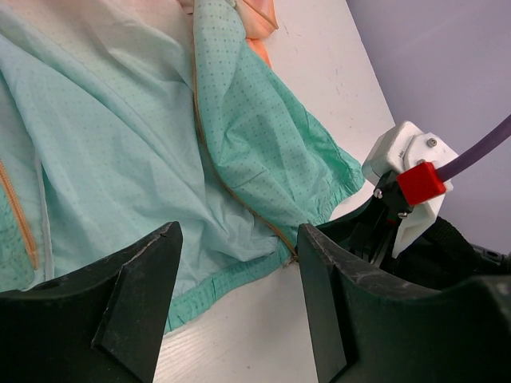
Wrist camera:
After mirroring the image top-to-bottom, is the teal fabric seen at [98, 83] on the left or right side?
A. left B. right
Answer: A.
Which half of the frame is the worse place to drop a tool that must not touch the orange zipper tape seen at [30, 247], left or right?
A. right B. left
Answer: B.
